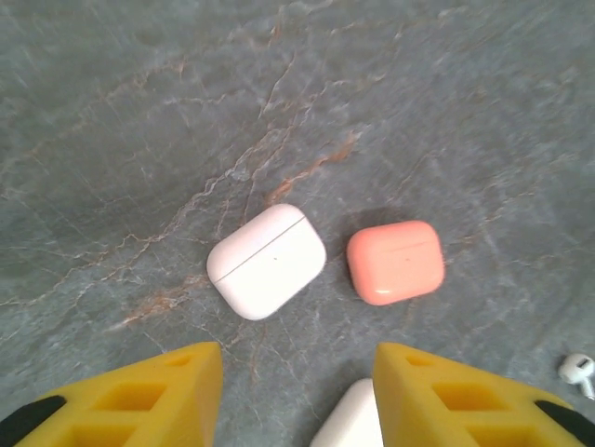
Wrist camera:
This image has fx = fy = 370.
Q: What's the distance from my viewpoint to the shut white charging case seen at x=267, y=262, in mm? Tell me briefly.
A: Close to 181 millimetres.
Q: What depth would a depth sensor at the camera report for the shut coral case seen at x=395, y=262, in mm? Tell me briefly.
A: Around 206 millimetres.
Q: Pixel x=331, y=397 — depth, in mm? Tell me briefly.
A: Close to 201 millimetres.
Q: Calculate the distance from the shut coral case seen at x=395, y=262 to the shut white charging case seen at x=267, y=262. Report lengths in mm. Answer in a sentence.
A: I get 75 millimetres.
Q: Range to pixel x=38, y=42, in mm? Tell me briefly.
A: 185 millimetres, roughly.
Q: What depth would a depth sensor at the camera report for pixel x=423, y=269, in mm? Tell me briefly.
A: 213 millimetres, roughly.
